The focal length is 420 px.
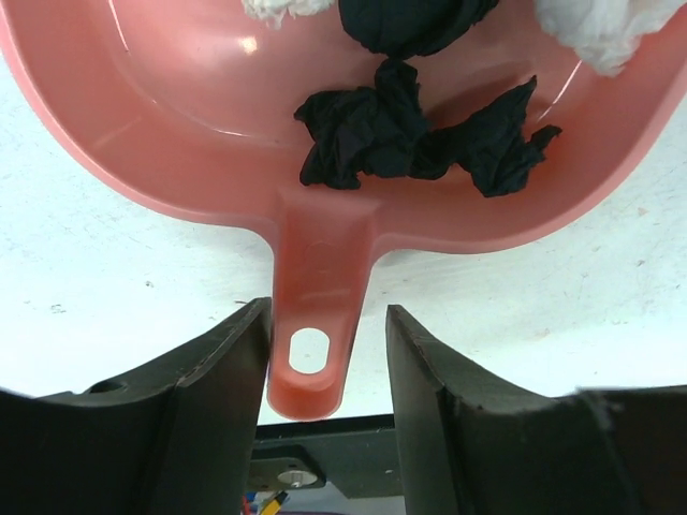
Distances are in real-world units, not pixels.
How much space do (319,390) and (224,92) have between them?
9.8cm

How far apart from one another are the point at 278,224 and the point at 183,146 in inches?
1.44

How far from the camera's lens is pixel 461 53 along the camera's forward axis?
0.348 ft

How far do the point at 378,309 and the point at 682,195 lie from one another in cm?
11.4

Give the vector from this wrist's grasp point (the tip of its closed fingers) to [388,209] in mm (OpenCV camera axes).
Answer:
(18, -32, -33)

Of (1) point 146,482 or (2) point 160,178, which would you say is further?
(2) point 160,178

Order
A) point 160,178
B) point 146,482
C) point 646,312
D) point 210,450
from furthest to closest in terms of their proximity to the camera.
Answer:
point 646,312 > point 160,178 > point 210,450 > point 146,482

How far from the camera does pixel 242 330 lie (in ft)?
0.367

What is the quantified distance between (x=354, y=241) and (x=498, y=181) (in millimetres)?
41

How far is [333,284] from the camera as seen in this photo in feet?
0.408

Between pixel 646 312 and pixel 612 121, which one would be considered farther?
pixel 646 312

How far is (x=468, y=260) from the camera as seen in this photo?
0.160 m

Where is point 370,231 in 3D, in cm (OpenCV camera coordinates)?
(0.8, -0.8, 11.5)

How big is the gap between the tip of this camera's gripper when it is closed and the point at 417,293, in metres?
0.044

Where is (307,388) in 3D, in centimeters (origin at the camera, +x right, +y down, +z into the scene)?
(-1.2, 4.3, 14.4)

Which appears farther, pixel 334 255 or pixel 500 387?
pixel 334 255

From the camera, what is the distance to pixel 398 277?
6.61 inches

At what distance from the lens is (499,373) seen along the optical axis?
0.718 feet

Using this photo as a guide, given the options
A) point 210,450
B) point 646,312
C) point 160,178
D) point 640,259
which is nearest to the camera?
point 210,450

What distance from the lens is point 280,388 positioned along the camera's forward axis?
144 millimetres

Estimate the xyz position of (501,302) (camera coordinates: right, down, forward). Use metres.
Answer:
(0.067, 0.017, 0.177)

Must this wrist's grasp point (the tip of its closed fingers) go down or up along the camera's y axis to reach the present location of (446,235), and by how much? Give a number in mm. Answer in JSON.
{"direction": "up", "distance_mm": 24}

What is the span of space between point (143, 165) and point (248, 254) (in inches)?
2.36

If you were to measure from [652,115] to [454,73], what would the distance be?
46 millimetres

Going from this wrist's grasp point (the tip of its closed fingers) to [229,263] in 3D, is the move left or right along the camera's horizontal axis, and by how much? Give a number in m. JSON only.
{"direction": "left", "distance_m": 0.039}

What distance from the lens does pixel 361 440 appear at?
0.285 metres

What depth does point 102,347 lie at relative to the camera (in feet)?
0.702
